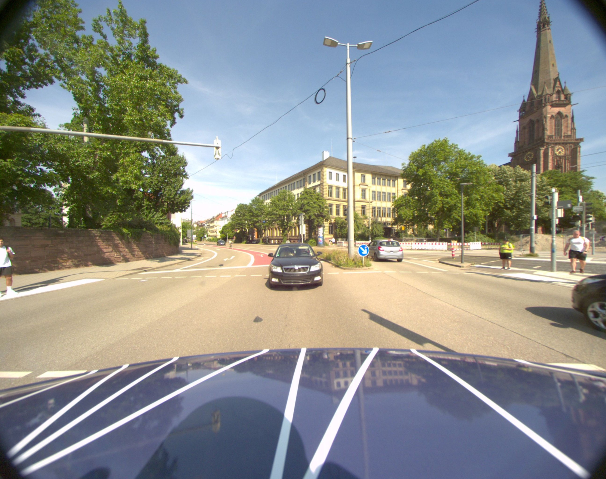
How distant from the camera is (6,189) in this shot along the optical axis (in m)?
9.51

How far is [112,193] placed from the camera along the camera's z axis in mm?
14015

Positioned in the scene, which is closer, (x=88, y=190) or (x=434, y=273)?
(x=434, y=273)

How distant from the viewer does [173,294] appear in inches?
277

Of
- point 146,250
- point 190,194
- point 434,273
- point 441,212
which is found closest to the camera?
point 434,273

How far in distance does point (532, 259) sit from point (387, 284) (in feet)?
51.1

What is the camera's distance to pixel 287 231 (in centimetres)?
5624

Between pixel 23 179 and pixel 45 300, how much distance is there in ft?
22.3

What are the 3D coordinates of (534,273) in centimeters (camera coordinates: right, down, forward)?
(1061, 144, 983)

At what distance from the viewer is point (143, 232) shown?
17.7 meters

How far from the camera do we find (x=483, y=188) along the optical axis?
122 ft

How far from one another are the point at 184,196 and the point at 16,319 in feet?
89.9

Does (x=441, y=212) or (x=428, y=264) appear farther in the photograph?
(x=441, y=212)

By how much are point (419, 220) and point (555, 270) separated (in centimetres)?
3322

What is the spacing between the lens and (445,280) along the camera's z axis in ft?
27.5

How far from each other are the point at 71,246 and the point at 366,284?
1647 cm

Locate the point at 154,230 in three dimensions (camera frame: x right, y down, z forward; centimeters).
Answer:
(-1391, -106, 1976)

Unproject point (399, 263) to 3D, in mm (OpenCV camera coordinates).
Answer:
(6214, 1399, 13933)

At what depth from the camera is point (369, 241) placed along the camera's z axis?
143 ft

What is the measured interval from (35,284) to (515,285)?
1905cm

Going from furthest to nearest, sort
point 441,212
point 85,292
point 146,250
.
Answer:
point 441,212
point 146,250
point 85,292

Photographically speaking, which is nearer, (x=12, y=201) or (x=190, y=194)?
(x=12, y=201)

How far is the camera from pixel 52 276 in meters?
10.7
